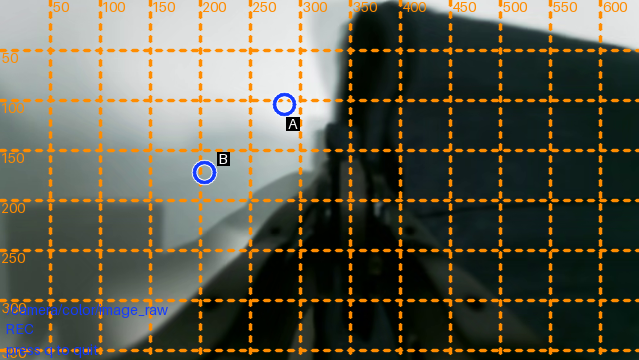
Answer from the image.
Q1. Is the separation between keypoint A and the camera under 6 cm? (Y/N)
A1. N.

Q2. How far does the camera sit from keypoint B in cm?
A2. Approximately 13.9 cm.

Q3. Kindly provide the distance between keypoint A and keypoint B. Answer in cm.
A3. Approximately 4.4 cm.

